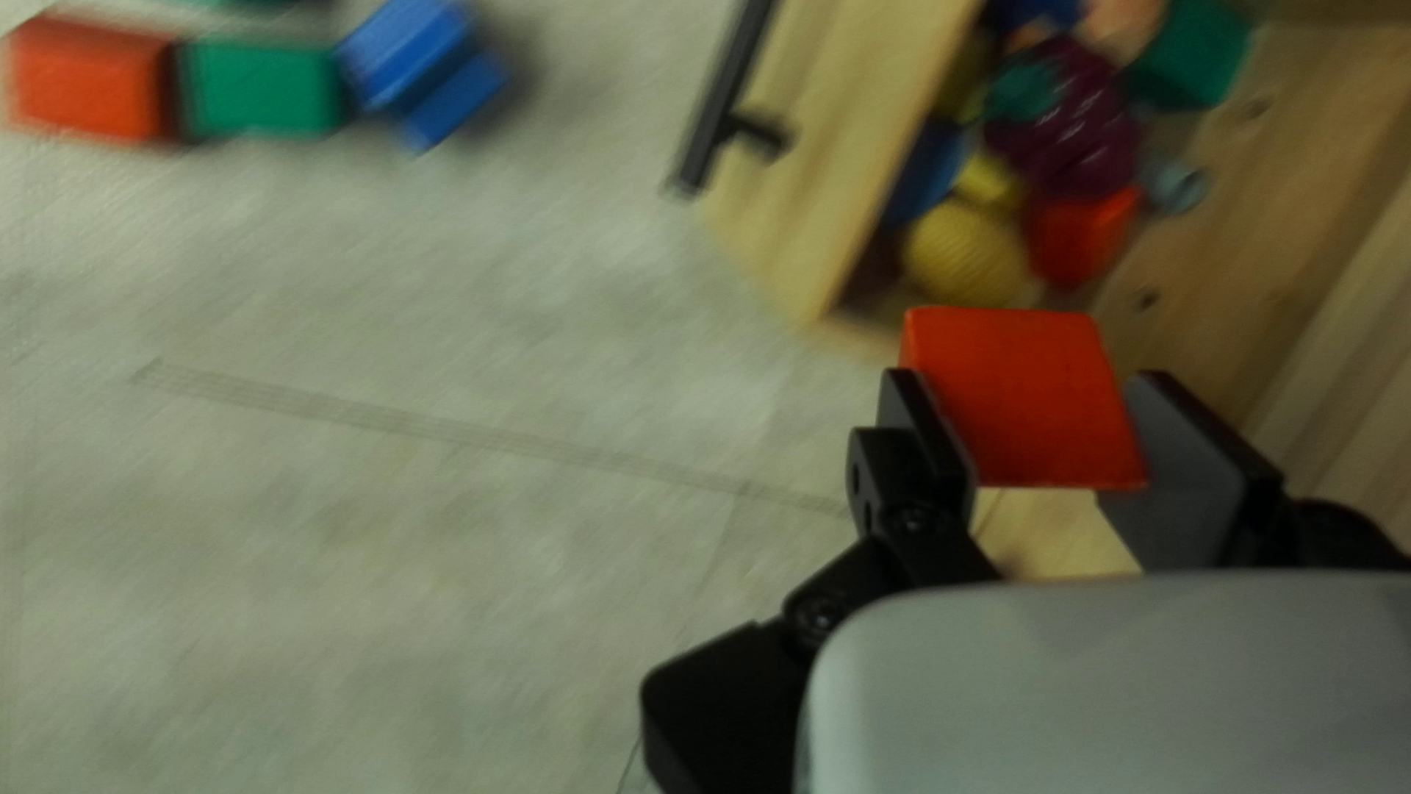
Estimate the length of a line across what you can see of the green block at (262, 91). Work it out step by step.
Physical span ≈ 2.8 cm
Endpoints: (262, 43), (262, 134)
Span in the image = 134 - 43 = 91 px
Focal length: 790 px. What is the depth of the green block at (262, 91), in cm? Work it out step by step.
Distance = focal length · physical span / span in the image = 790 · 2.8 / 91 = 24.3 cm
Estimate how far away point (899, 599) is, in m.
0.082
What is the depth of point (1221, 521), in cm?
12.3
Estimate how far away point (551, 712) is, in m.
0.437
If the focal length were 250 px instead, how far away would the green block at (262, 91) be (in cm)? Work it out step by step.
Distance = focal length · physical span / span in the image = 250 · 2.8 / 91 = 7.7 cm
